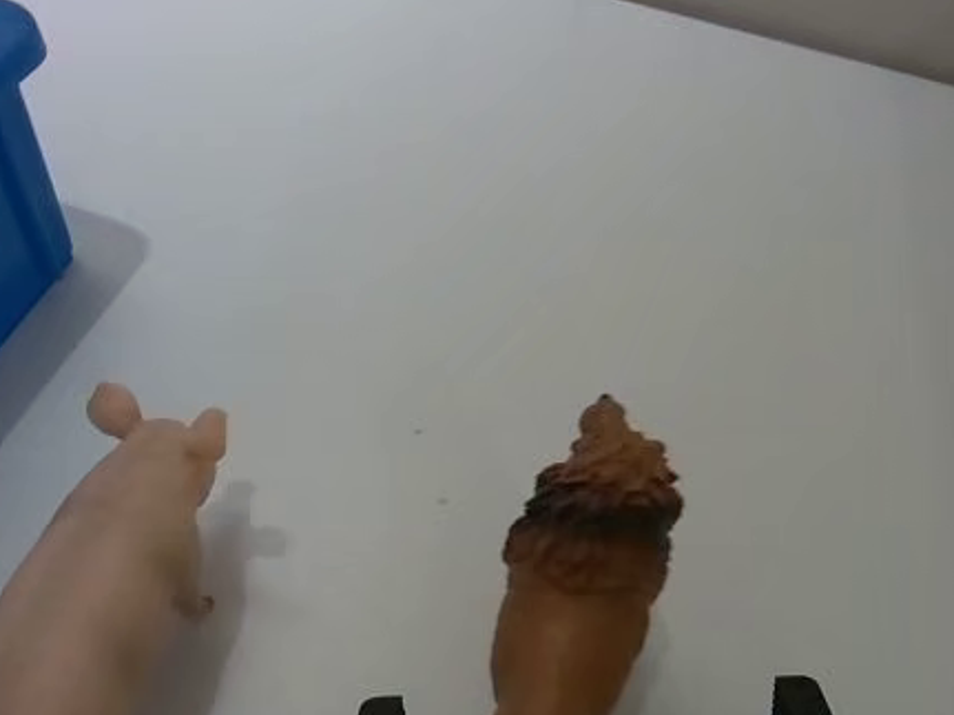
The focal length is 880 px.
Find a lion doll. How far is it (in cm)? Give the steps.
Location: (574, 625)
Edge pixels: (492, 642), (625, 686)
Span in the image = sqrt((625 - 492)^2 + (686 - 642)^2) = 140 px
Actual span: about 2.8 cm
Depth = focal length * actual span / span in the image = 880 * 2.8 / 140 = 17.6 cm
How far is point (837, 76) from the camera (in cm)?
40.8
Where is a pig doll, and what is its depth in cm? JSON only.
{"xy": [71, 625], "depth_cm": 15.5}
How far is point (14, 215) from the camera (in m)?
0.237
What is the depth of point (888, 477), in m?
0.273
